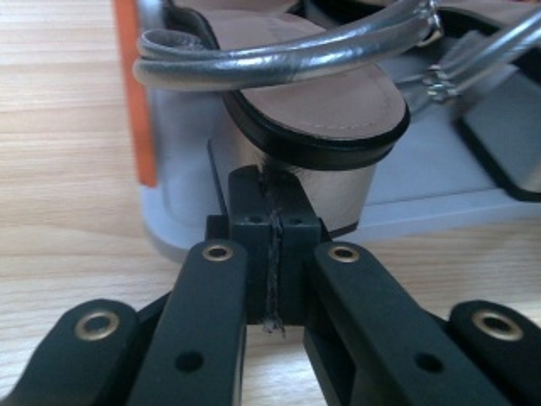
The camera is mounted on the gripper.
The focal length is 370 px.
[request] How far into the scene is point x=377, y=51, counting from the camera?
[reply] ~0.086 m.
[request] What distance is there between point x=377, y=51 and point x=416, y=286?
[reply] ~0.096 m.
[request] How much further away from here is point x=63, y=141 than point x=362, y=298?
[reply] ~0.092 m.
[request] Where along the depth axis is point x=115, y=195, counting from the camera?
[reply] ~0.146 m.
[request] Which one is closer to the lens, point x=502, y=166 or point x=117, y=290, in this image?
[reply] Point x=117, y=290.
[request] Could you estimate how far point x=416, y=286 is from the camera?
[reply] ~0.147 m.
